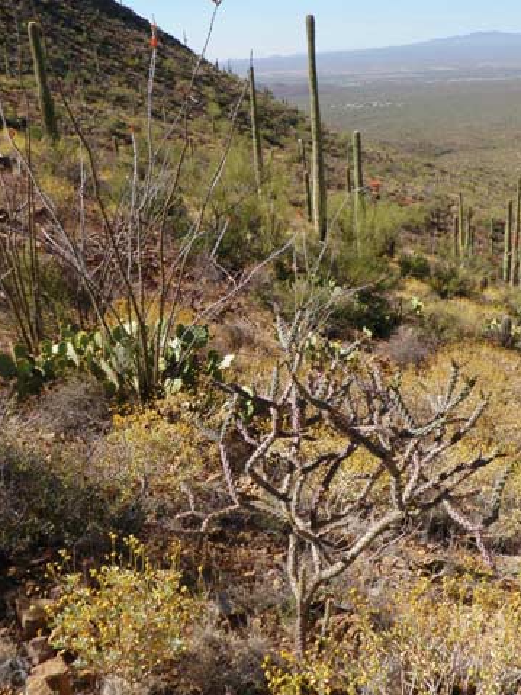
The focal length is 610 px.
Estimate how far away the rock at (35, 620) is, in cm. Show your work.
Edges: (33, 598), (33, 637)
True size: about 19.8 cm
Size in pixels = 637 - 598 = 39 px
Distance = focal length * true size / size in pixels = 610 * 19.8 / 39 = 309.7 cm
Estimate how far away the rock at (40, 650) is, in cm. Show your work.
Edges: (28, 657), (50, 645)
True size: about 12.5 cm
Size in pixels = sqrt((50 - 28)^2 + (657 - 645)^2) = 25 px
Distance = focal length * true size / size in pixels = 610 * 12.5 / 25 = 305.0 cm
